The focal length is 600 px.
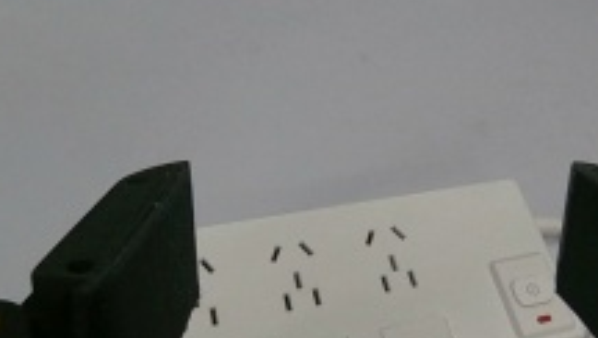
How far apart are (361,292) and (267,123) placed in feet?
0.392

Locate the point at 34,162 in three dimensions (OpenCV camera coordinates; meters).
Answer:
(-0.133, -0.003, 0.313)

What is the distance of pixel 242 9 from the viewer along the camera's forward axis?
385 mm

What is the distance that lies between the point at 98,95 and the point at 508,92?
23.9 cm

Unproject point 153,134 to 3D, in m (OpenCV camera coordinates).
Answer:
(-0.077, -0.018, 0.328)

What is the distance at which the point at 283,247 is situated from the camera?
26.9cm

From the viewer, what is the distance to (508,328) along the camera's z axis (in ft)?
0.834

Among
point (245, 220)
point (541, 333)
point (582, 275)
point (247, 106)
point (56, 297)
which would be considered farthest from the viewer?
point (247, 106)

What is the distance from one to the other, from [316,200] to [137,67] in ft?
0.432

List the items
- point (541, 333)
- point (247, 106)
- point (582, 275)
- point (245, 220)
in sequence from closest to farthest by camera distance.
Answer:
point (582, 275), point (541, 333), point (245, 220), point (247, 106)

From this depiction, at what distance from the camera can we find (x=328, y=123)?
1.117 feet

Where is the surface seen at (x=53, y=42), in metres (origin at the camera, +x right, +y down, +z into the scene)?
(-0.139, -0.072, 0.358)

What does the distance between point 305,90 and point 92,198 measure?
0.431ft

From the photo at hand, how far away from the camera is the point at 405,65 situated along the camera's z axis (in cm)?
36.9

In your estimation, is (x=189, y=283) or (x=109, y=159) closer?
(x=189, y=283)

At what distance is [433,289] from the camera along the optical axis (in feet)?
0.860

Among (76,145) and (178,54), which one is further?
(178,54)

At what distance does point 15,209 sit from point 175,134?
0.086 metres

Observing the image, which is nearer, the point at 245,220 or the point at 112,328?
the point at 112,328

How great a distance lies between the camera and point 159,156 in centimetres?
32.0

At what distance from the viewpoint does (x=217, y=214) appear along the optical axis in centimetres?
30.4

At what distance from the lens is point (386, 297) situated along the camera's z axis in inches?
10.19

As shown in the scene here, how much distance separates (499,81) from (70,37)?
25.7cm
